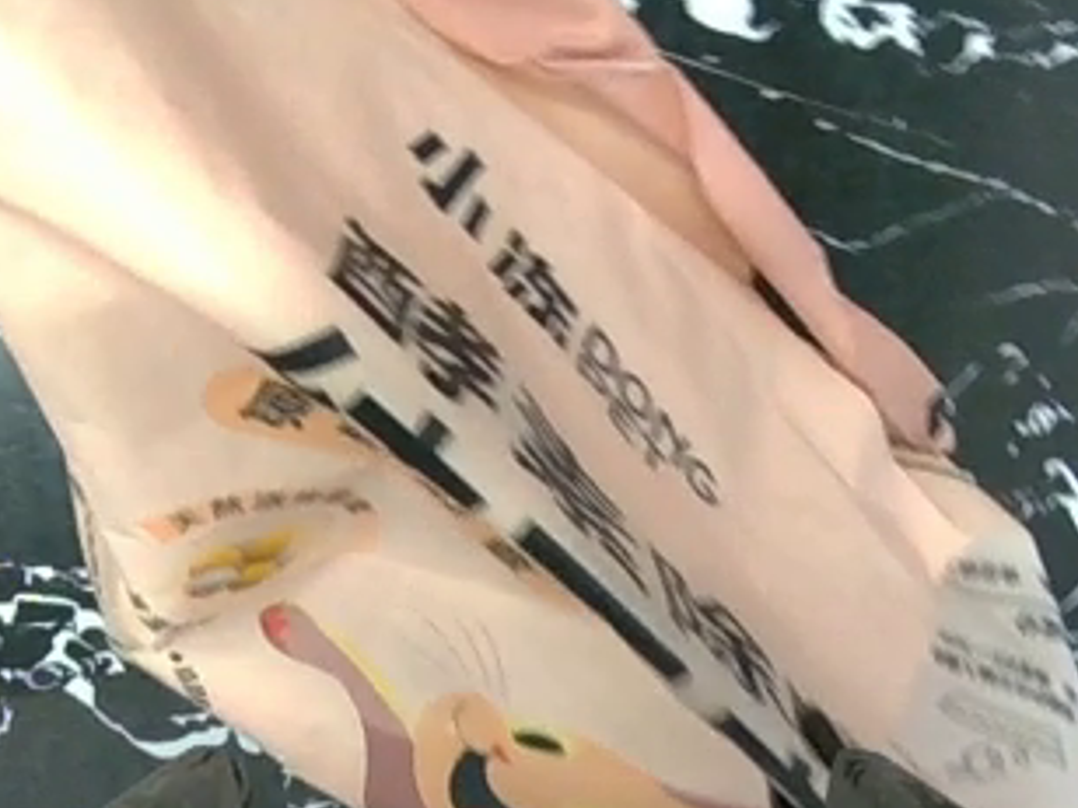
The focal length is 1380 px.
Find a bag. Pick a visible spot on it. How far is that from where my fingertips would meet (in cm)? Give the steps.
Where the fingertips would meet: pixel (539, 774), depth ~ 14.9 cm
Bag: pixel (509, 473), depth ~ 14.5 cm
Ahead = object depth - fingertip depth = 14.5 - 14.9 = -0.4 cm
Right of the fingertips ~ -0.3 cm
Down from the fingertips ~ -3.2 cm
Total distance = sqrt(ahead**2 + right**2 + down**2) = sqrt((-0.4)**2 + (-0.3)**2 + (-3.2)**2) = 3.2 cm
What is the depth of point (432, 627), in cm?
21.0
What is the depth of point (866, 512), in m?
0.232
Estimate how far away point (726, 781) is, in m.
0.203
